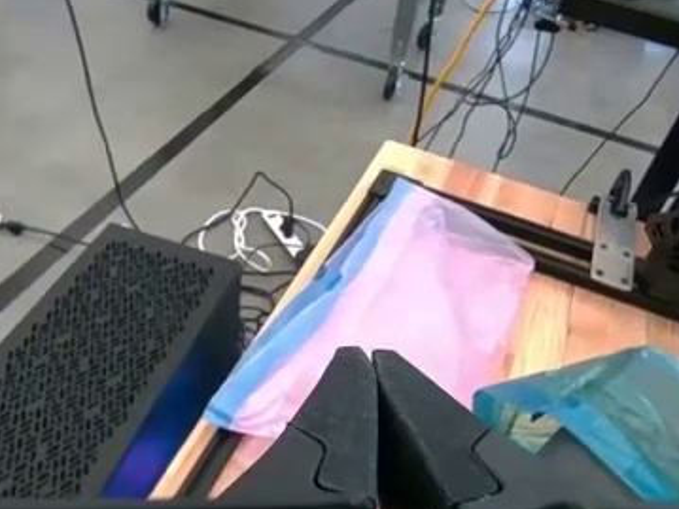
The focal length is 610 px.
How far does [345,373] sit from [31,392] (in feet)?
2.670

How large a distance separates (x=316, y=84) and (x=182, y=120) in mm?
650

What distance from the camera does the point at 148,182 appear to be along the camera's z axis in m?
2.069

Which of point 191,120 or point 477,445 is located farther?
point 191,120

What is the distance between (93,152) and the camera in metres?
2.155

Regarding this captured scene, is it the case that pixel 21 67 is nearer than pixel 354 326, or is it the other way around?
pixel 354 326

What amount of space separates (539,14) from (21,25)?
2.543 meters

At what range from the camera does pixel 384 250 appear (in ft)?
2.355

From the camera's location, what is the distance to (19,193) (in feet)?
6.381

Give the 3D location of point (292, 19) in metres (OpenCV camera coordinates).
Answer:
(-0.245, -1.197, 3.168)

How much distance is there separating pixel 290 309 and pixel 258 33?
2.668 meters

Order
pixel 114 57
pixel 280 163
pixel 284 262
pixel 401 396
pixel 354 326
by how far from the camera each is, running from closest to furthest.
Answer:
pixel 401 396
pixel 354 326
pixel 284 262
pixel 280 163
pixel 114 57

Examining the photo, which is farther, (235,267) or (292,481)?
(235,267)

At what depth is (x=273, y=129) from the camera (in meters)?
2.405

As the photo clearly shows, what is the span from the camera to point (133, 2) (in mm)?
3070

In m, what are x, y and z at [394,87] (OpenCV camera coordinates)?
(0.234, -0.716, 2.681)

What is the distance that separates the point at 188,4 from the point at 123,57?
659 mm

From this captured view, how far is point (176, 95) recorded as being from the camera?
2.500m

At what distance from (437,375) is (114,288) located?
0.558 meters

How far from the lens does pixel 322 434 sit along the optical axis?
72 mm

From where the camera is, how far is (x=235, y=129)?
237.1cm

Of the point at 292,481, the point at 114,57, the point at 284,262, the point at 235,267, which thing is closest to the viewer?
the point at 292,481

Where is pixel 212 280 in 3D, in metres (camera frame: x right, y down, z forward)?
(-0.201, 0.042, 0.966)
